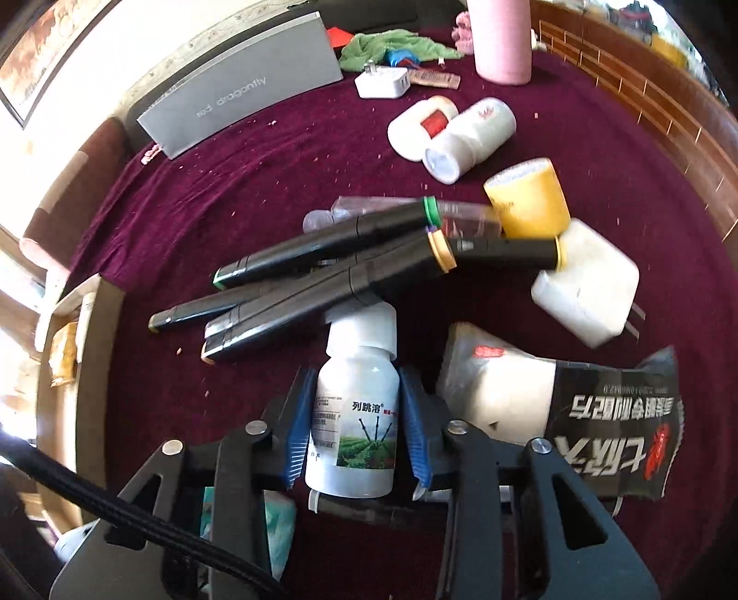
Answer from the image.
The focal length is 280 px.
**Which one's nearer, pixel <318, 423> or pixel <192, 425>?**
pixel <318, 423>

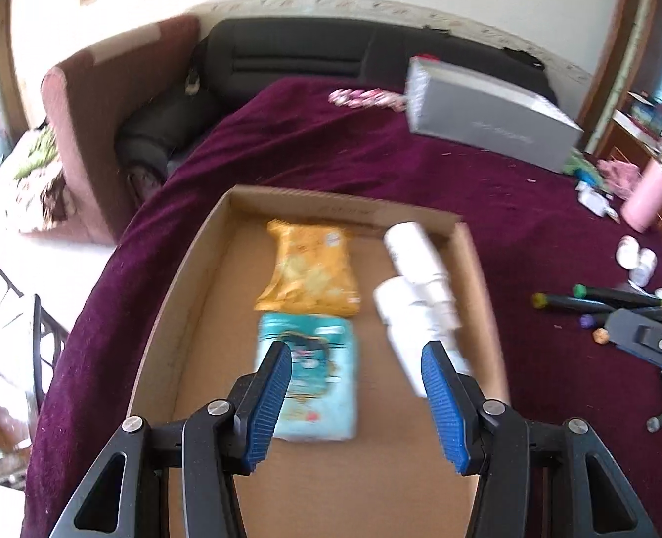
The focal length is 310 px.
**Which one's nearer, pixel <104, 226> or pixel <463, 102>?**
pixel <463, 102>

